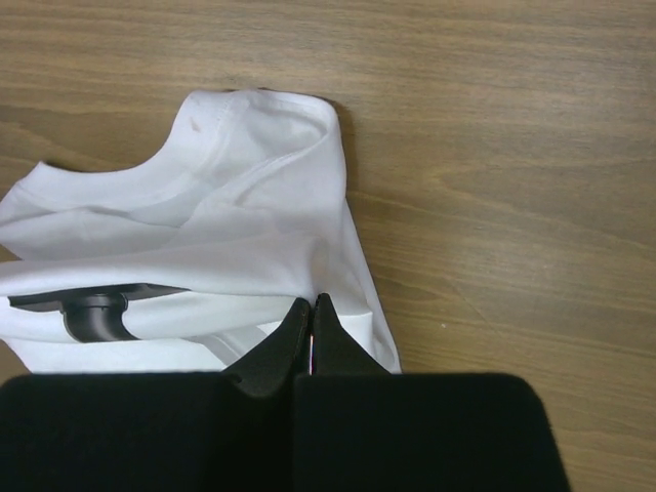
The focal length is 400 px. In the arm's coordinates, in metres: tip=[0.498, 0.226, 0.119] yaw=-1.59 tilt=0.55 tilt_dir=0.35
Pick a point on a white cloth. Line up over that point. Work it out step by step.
White cloth: pixel (233, 215)
Spot straight below the gripper: (351, 231)
Gap right in the picture ≈ -0.070 m
Gap up in the picture ≈ 0.006 m
Picture right, in the arm's axes = (cos(yaw), sin(yaw)) = (cos(-1.59), sin(-1.59)) = (-0.019, -1.000)
Picture up, in the arm's axes = (-sin(yaw), cos(yaw)) = (1.000, -0.019)
Move = gap right * picture right + gap up * picture up = -0.070 * (-0.019, -1.000) + 0.006 * (1.000, -0.019) = (0.007, 0.070) m
New position = tip + move = (0.498, 0.226) + (0.007, 0.070) = (0.505, 0.296) m
Distance to move = sqrt(0.007^2 + 0.070^2) = 0.070 m
Lined up before the move (within 0.02 m)? 0.070 >= 0.02, so no
